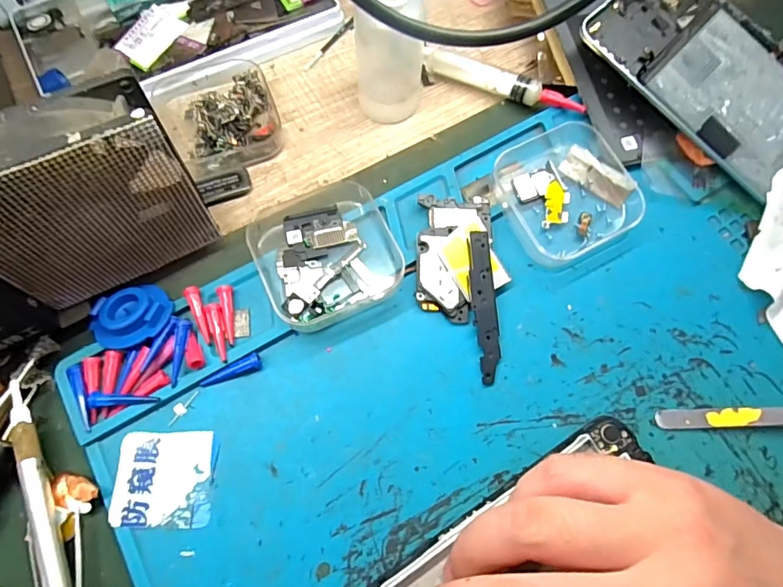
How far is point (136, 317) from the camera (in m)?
0.212
